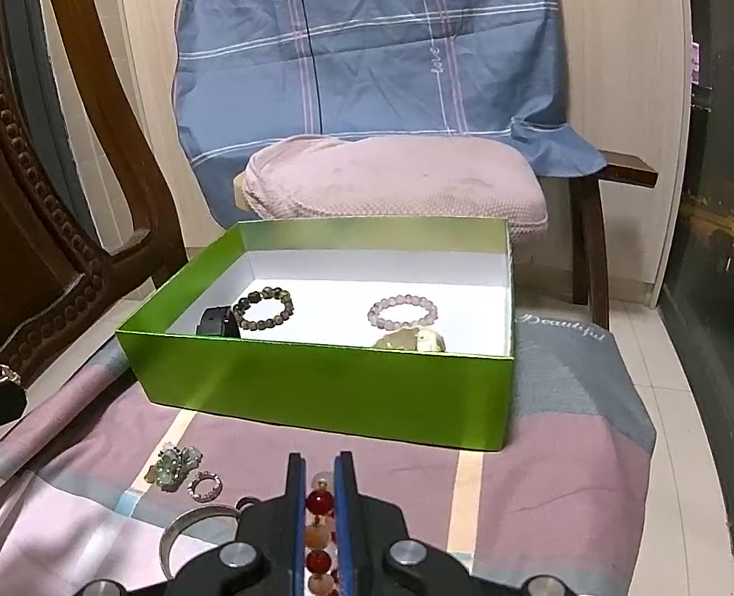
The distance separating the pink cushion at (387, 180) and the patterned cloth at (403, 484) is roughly three hundred fifty-seven millimetres.
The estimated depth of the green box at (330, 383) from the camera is two hundred fifty-five millimetres.
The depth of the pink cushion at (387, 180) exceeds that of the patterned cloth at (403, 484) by two hundred sixty-three millimetres.
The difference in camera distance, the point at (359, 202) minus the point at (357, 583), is three hundred eighty-five millimetres.
